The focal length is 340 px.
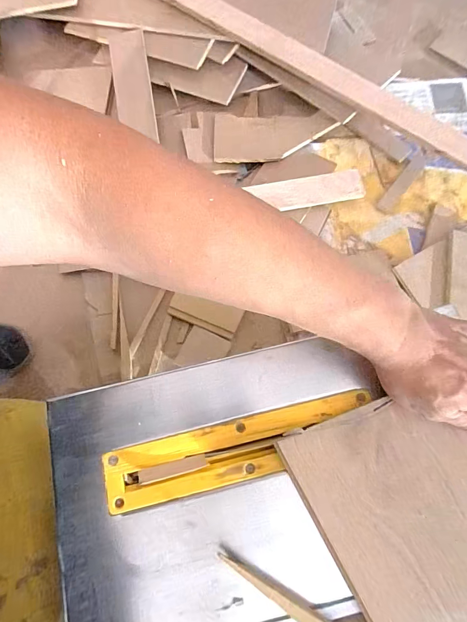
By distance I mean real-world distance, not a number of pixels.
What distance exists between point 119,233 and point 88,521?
24.1cm

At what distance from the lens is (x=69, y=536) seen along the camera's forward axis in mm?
276

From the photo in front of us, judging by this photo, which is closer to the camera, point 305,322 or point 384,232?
point 305,322

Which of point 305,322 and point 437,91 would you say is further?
point 437,91

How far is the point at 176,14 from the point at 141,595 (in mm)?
974

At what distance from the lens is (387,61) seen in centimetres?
80.7

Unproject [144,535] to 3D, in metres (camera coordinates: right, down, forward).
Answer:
(-0.072, 0.182, 0.277)

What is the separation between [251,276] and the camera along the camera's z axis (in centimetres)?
21.1

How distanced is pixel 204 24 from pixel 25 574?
0.94m

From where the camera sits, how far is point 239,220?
7.88 inches

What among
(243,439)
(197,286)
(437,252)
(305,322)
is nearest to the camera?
(197,286)

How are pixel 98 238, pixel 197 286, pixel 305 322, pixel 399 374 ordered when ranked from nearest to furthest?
pixel 98 238
pixel 197 286
pixel 305 322
pixel 399 374

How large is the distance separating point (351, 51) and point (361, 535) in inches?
39.26

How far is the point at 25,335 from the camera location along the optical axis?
1.960ft

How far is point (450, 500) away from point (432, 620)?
8.5 centimetres

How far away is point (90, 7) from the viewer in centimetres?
77.4

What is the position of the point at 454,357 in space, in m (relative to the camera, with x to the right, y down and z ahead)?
(0.172, 0.036, 0.265)

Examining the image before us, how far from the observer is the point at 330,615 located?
0.859 feet

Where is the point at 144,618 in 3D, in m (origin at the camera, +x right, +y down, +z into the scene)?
(-0.068, 0.236, 0.261)

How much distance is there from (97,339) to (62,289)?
11.4cm

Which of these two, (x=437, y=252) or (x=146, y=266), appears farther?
(x=437, y=252)

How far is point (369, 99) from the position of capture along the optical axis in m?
0.65

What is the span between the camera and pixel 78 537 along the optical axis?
0.903 ft
